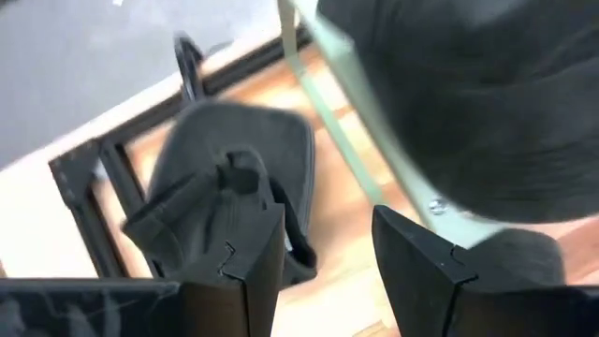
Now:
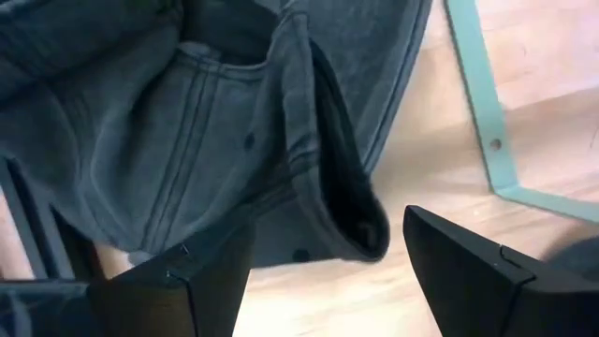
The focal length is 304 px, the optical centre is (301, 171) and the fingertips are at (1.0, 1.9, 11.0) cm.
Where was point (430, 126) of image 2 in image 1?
[333, 207]
